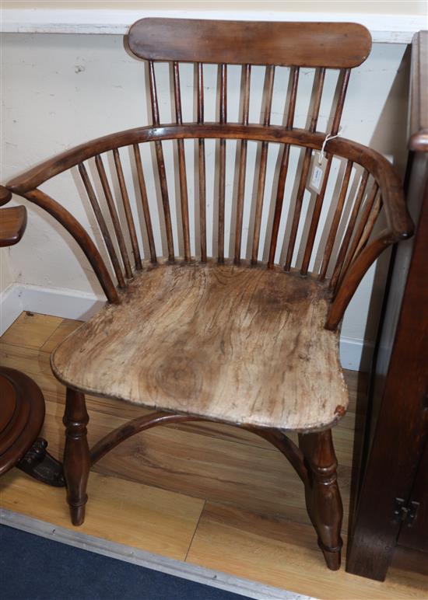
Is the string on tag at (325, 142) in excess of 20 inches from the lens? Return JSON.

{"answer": true}

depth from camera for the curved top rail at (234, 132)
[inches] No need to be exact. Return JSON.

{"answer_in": 55}

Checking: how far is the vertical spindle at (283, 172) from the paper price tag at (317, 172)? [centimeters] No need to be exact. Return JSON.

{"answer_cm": 5}

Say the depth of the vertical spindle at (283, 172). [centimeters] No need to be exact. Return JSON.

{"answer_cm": 139}

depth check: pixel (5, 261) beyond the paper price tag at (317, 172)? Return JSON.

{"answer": true}

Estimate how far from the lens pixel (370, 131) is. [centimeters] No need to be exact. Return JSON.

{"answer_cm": 145}

